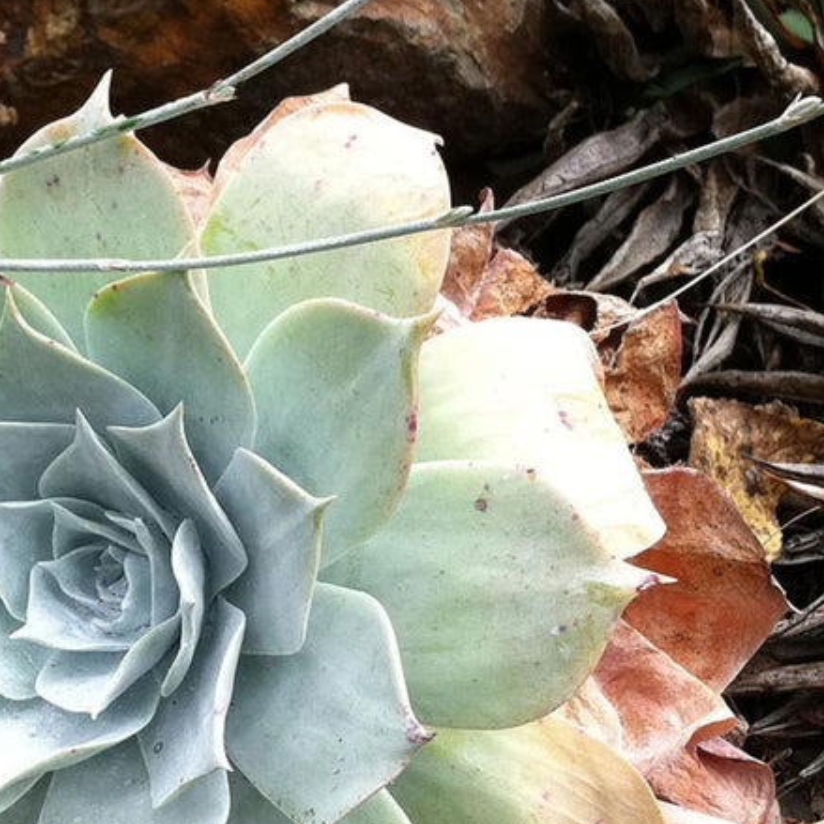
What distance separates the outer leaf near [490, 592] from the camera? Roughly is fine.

59 cm

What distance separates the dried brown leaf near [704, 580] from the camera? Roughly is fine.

71 cm

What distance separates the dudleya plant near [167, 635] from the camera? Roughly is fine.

62 cm

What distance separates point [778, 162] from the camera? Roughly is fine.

88 cm

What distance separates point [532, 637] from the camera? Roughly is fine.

58 cm

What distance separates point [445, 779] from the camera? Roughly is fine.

63 cm

